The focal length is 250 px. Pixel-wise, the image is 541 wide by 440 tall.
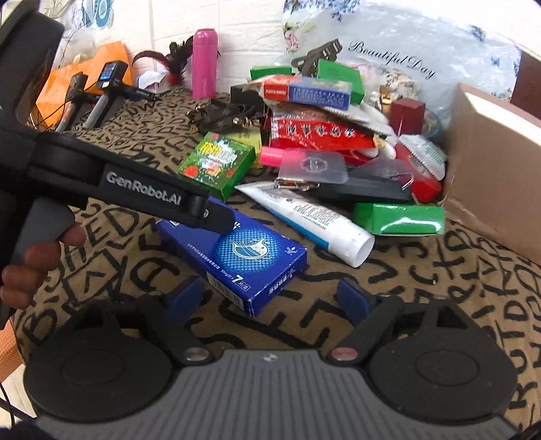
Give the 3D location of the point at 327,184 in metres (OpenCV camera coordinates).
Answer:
(0.045, -0.030, 0.198)

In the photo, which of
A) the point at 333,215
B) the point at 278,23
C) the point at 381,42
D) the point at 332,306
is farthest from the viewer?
the point at 278,23

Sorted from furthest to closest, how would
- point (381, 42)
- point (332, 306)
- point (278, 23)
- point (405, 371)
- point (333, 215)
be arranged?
point (278, 23) > point (381, 42) > point (333, 215) > point (332, 306) > point (405, 371)

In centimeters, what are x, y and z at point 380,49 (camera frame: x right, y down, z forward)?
(19.7, -31.4, 34.7)

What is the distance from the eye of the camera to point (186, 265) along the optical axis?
193 millimetres

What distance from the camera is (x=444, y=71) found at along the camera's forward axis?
0.976ft

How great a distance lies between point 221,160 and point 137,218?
11.0 centimetres

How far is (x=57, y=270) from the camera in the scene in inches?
7.07

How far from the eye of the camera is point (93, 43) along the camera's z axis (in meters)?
0.75

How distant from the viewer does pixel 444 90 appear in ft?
1.05

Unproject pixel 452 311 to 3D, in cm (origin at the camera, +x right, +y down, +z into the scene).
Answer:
(6.7, 3.3, 7.2)

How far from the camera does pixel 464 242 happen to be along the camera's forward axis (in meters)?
0.20

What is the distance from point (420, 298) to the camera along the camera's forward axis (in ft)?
0.54

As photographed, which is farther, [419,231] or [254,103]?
[254,103]

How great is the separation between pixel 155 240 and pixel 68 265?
0.10 meters

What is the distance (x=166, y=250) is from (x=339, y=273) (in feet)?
0.47

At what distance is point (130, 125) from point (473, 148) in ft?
1.94

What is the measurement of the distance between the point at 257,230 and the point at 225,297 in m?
0.05

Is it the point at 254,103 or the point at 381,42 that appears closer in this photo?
the point at 381,42

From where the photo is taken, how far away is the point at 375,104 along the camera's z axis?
0.31 m

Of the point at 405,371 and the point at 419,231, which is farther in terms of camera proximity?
the point at 419,231

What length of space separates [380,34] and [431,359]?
490 mm

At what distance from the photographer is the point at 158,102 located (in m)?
0.56
